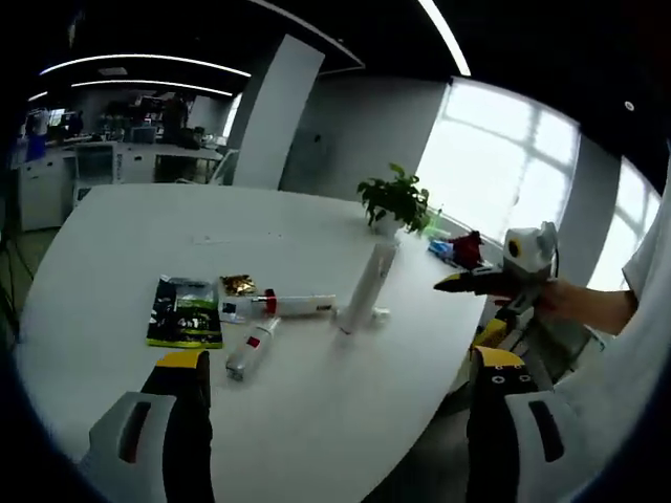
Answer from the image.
Measured from the camera, the tubes near 277,305 is 13.4 inches away.
Looking at the surface at 224,131 and the green packet near 186,311, the one further back is the surface at 224,131.
The camera sees the surface at 352,323 at a depth of 12.7 inches.
The depth of the surface at 441,275 is 33.4 inches.
The distance from the green packet near 186,311 to the tubes near 277,305 is 6.0 inches.
The distance between the lens and the surface at 514,209 is 69.6 inches.
From where the picture was taken, the surface at 346,249 is about 29.2 inches away.
The z-distance from the camera to the surface at 197,199 is 27.6 inches.
